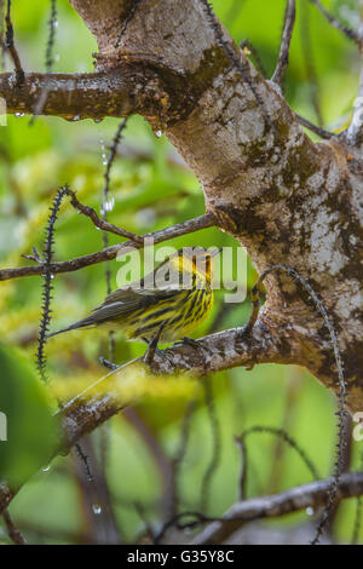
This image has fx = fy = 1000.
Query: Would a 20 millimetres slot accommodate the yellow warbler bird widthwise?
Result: No
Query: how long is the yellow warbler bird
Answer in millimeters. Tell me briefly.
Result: About 115 millimetres.
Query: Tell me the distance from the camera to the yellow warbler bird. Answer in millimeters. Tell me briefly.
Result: Its depth is about 680 millimetres.
